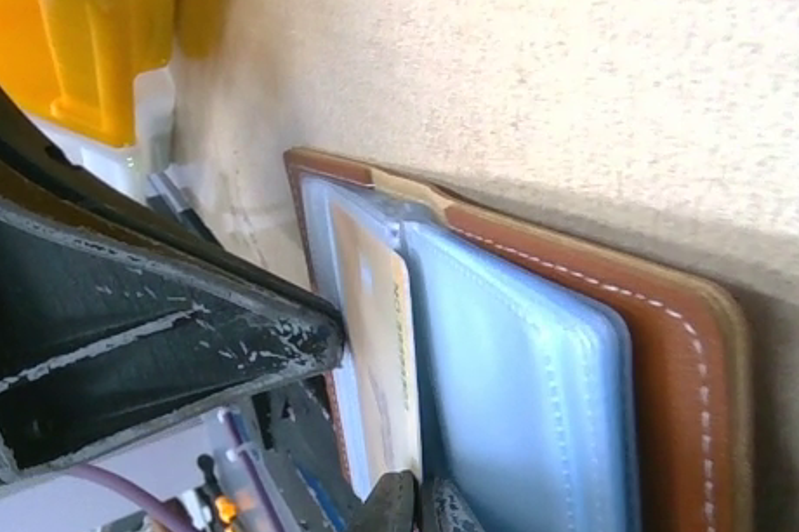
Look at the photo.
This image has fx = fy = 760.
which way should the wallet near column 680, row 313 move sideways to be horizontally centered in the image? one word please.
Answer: left
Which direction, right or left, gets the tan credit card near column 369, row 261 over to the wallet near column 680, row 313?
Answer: right
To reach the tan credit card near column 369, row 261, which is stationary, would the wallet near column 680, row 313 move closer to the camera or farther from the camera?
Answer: farther
